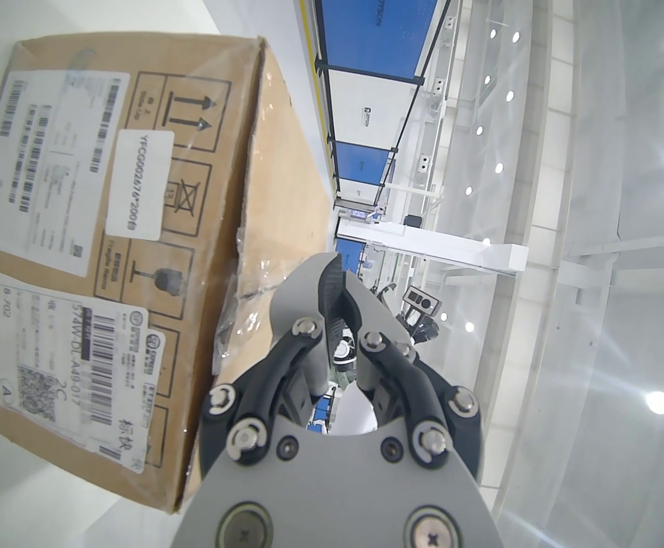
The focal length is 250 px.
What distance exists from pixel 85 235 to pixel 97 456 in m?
0.110

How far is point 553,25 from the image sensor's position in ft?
12.108

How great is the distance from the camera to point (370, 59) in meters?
2.345

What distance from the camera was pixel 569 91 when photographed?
376.2 centimetres

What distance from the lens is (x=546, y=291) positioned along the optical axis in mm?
3830

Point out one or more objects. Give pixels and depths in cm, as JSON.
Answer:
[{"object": "box", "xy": [156, 197], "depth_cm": 10.4}]

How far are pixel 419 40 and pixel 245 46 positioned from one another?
2824mm

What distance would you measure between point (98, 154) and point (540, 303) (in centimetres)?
501.9

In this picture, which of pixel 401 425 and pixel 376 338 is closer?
pixel 401 425

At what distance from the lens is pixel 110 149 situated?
104 millimetres

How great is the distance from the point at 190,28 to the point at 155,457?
1.231 feet

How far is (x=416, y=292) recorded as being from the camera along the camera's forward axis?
468 millimetres

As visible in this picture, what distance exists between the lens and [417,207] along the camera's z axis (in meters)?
5.570

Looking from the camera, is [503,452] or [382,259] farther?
[382,259]

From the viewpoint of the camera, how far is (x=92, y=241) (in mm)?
107

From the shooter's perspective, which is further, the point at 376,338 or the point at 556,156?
the point at 556,156

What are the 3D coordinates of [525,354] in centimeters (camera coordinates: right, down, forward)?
(294.5, 127.8, 380.7)

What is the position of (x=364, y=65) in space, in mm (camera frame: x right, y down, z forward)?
(258, -2103, 2409)
